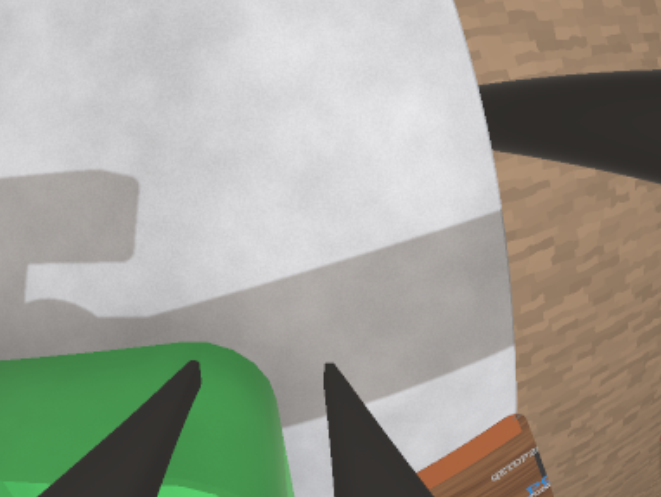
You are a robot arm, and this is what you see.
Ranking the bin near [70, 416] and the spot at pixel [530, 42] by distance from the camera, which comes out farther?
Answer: The spot at pixel [530, 42].
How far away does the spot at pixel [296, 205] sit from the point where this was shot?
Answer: Around 145 mm.
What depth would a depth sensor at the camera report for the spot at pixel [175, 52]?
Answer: Around 124 mm.
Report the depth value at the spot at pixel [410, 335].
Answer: Around 167 mm.
